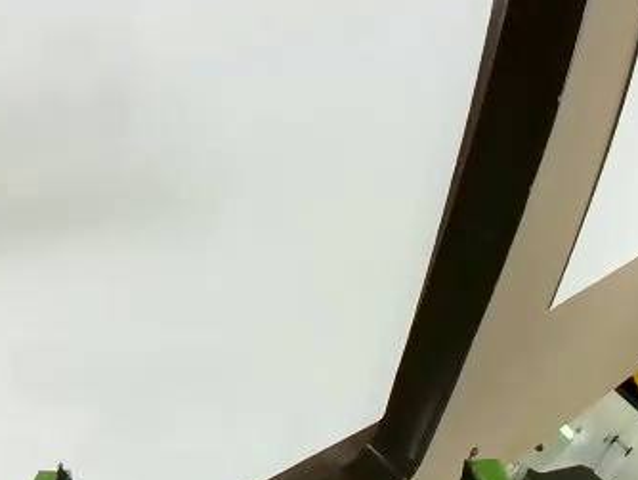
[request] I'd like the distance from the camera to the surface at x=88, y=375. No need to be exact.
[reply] 216 mm
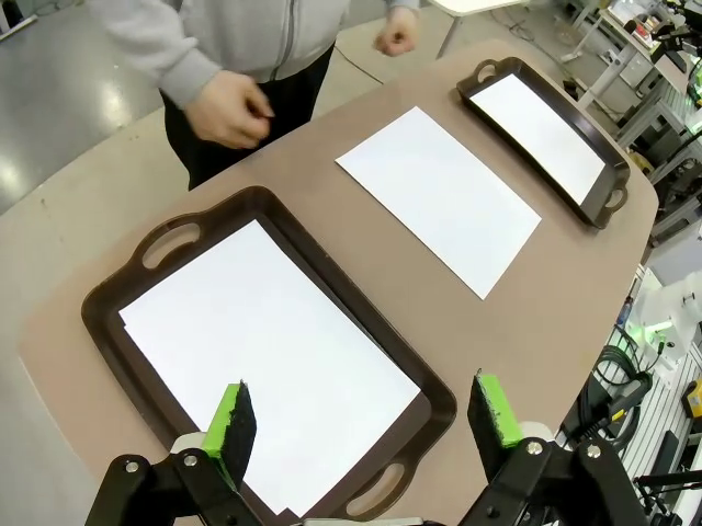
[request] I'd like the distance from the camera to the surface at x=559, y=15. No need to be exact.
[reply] 3034 mm
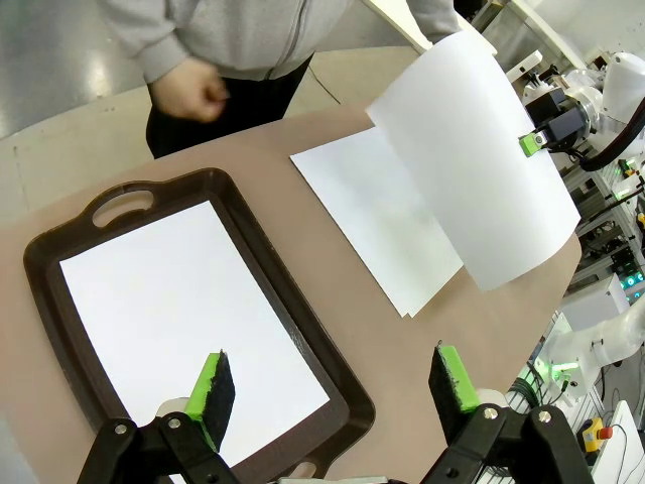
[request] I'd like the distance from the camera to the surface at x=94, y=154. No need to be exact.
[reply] 1327 mm
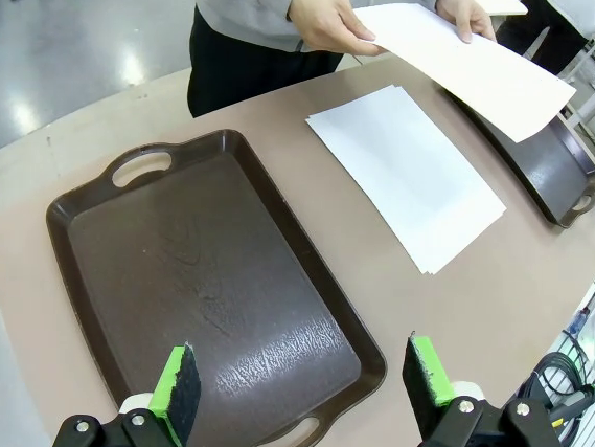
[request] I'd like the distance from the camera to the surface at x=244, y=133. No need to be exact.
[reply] 541 mm
